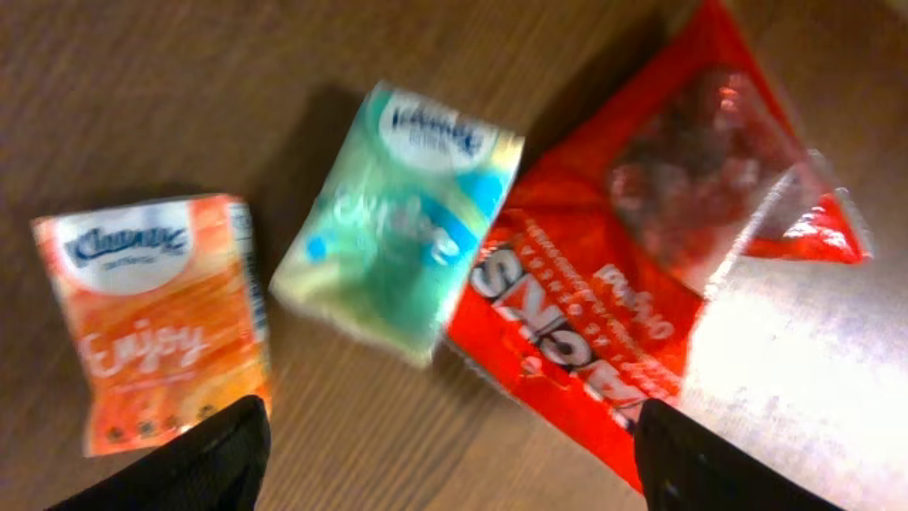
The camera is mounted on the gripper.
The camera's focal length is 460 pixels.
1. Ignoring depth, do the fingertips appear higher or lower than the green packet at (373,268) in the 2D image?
lower
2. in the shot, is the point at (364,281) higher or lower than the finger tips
higher
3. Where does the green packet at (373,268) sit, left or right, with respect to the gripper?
left
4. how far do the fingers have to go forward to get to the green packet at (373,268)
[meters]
0.05
